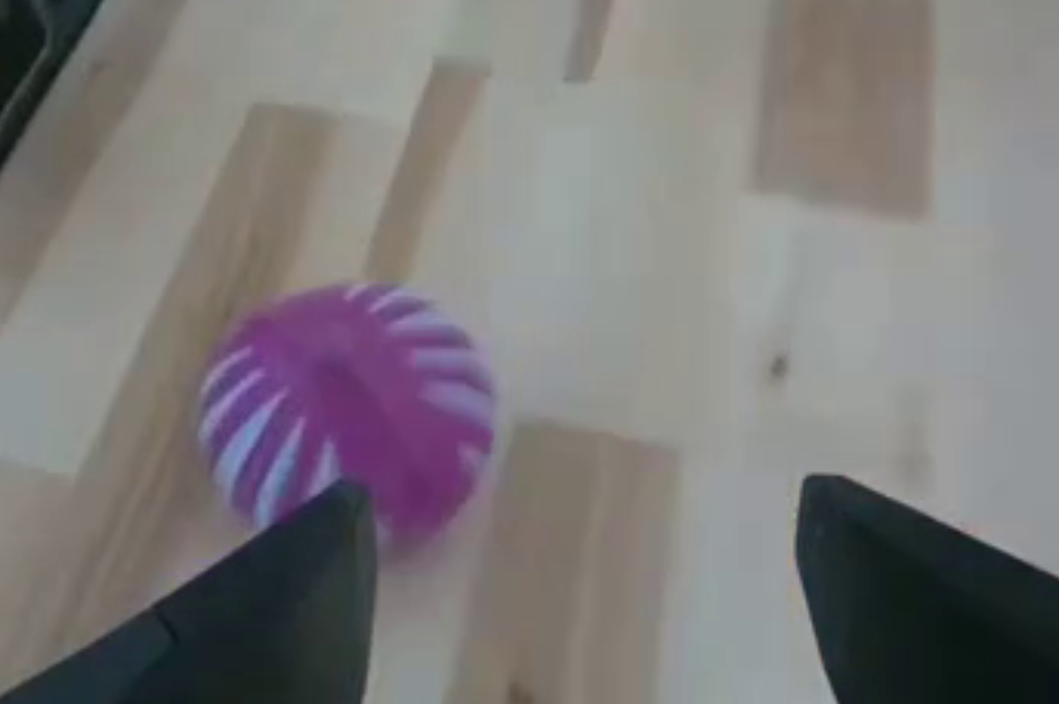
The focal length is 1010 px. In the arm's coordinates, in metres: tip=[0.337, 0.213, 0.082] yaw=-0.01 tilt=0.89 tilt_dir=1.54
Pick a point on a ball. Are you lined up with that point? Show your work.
Ball: pixel (350, 393)
Spot straight below the gripper: (537, 698)
Gap right in the image ≈ -0.034 m
Gap up in the image ≈ 0.042 m
Image right, in the arm's axes = (cos(yaw), sin(yaw)) = (cos(-0.01), sin(-0.01)) = (1.000, -0.010)
Image up, in the arm's axes = (-sin(yaw), cos(yaw)) = (0.010, 1.000)
Move = gap right * image right + gap up * image up = -0.034 * (1.000, -0.010) + 0.042 * (0.010, 1.000) = (-0.034, 0.042) m
Target = tip + move = (0.337, 0.213) + (-0.034, 0.042) = (0.303, 0.255) m
Length of the move = sqrt((-0.034)^2 + 0.042^2) = 0.054 m
Lined up (within 0.02 m)? 0.054 >= 0.02, so no
